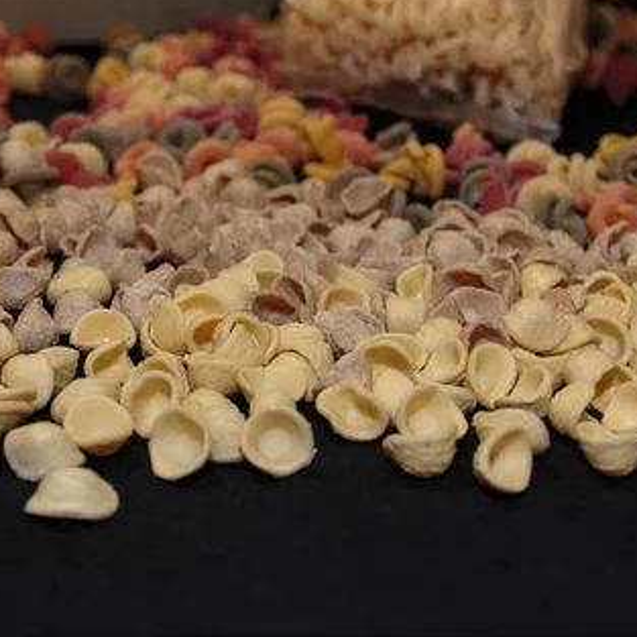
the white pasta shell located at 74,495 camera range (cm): 55.9
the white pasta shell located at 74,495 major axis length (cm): 2.1
